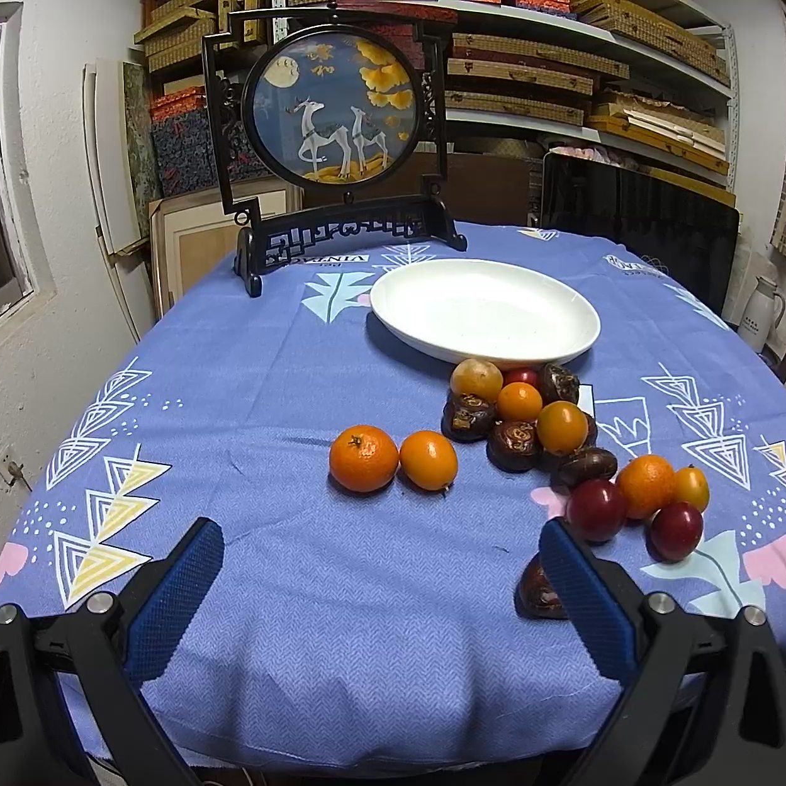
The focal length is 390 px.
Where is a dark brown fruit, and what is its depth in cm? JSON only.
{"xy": [467, 416], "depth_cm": 27.7}
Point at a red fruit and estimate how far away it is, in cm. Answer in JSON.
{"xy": [597, 506], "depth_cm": 19.9}
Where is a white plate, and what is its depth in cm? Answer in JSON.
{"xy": [454, 311], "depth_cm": 44.1}
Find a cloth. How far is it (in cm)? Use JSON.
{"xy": [355, 637], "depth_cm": 17.0}
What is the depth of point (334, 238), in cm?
61.0
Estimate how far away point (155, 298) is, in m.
1.389
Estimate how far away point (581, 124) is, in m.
0.986
